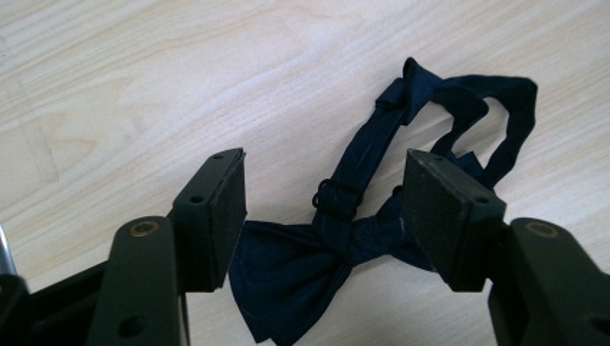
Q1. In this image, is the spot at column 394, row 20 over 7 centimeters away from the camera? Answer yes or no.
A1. yes

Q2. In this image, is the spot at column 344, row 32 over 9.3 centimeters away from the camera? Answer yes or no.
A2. yes

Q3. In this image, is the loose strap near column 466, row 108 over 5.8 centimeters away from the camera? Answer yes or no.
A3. yes

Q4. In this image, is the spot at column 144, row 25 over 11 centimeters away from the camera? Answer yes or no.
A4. yes

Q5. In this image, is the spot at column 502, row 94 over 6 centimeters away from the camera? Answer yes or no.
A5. yes

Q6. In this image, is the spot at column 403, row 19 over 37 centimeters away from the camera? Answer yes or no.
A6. no

